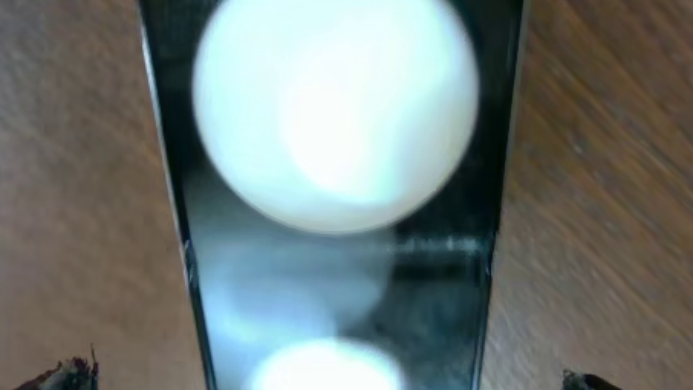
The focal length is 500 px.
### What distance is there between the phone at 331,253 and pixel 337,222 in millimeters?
8 millimetres

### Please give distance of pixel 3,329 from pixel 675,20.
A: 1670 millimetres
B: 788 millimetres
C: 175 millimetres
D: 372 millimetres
C

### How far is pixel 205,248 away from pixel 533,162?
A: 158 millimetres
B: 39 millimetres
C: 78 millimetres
C

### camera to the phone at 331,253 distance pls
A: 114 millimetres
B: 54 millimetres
A

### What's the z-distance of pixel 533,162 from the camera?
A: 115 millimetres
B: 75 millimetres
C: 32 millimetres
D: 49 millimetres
A

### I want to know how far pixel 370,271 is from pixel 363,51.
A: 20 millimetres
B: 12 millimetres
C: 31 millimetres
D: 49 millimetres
D

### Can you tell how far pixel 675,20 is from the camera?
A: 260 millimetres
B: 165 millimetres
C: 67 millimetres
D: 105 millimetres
D

